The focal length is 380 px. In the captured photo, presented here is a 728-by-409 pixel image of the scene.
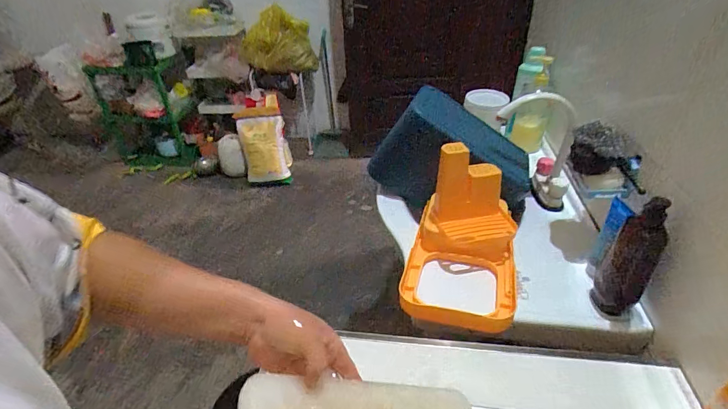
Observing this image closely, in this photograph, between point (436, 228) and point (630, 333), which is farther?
point (436, 228)

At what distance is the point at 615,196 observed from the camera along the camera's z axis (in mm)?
657

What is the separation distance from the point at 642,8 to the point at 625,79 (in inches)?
8.44

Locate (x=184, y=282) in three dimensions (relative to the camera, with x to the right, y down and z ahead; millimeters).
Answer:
(-189, 81, 400)

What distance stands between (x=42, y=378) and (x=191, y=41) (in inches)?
99.52

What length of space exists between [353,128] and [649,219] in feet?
6.84

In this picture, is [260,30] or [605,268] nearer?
[605,268]

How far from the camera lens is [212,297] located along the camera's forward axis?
1.295ft

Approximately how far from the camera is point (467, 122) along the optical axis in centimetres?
92.4

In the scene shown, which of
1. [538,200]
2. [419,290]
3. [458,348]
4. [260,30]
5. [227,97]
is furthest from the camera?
[227,97]

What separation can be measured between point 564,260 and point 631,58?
2.066 feet

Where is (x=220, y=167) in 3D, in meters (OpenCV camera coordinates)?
(-0.932, -0.242, 2.480)

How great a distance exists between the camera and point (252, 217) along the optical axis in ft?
7.47

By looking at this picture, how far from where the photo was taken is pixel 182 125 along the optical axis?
104.12 inches

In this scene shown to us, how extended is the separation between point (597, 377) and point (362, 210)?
1.74 metres

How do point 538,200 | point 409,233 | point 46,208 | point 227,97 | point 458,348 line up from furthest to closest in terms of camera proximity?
1. point 227,97
2. point 409,233
3. point 538,200
4. point 458,348
5. point 46,208

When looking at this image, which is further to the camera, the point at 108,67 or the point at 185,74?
the point at 185,74

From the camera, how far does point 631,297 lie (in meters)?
0.60

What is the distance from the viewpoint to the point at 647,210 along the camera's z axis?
0.55 meters

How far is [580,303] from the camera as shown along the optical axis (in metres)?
0.66

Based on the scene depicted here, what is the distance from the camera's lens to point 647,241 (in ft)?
1.83

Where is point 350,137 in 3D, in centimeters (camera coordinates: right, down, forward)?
(-9.0, -45.6, 259.7)

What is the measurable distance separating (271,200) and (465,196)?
1716 millimetres
